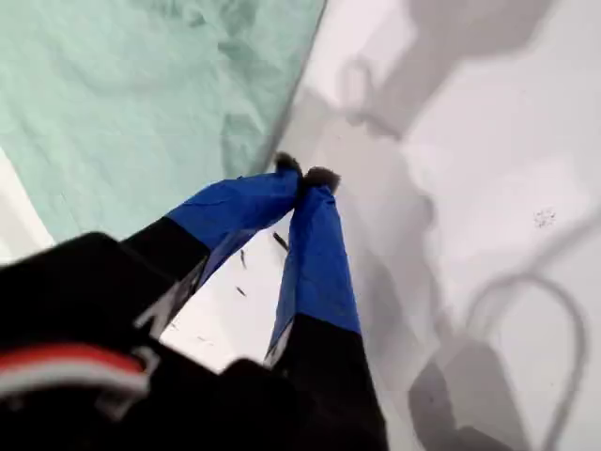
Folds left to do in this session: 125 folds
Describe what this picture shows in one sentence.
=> A robot gripper with blue-wrapped fingers is held over a white surface, next to a pale green piece of fabric, with shadows falling to the right.
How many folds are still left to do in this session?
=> 125 folds
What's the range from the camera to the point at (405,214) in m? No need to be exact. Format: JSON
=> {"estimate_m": 0.18}
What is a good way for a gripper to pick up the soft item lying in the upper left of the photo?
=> Pinch it gently by an edge or a raised fold and lift it slowly.
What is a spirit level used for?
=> It is used to check whether a surface is perfectly horizontal or vertical.
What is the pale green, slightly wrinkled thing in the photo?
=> It is a piece of cloth.
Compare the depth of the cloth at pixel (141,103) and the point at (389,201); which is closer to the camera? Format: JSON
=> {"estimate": "point at (389,201)"}
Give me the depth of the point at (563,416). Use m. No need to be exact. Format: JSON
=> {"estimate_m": 0.17}
